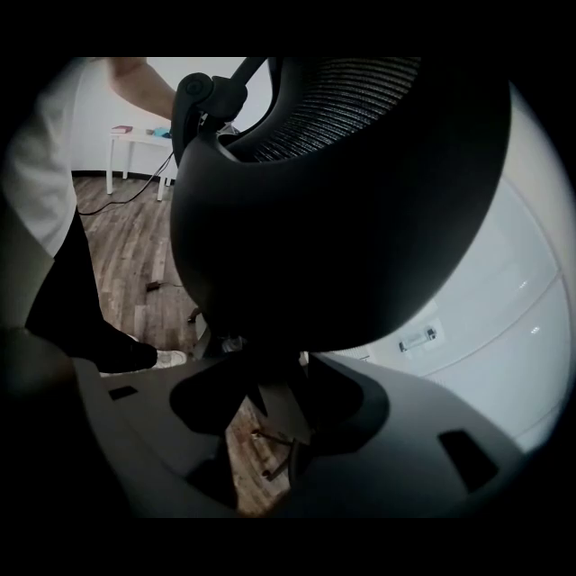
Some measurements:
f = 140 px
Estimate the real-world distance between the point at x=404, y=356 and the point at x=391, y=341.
I'd say 18.9 cm.

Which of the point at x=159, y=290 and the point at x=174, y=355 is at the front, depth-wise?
The point at x=174, y=355 is closer.

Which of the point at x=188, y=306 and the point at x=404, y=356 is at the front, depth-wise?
The point at x=404, y=356 sits closer.

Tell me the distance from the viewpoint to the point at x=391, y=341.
That's 72.5 cm.

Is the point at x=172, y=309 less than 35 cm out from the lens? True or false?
False

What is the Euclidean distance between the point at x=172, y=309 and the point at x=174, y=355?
About 35.6 cm, straight-line.

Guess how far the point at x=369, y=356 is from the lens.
I'd say 66.6 cm.

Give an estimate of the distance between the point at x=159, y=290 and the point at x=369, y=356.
Somewhere around 151.7 cm.

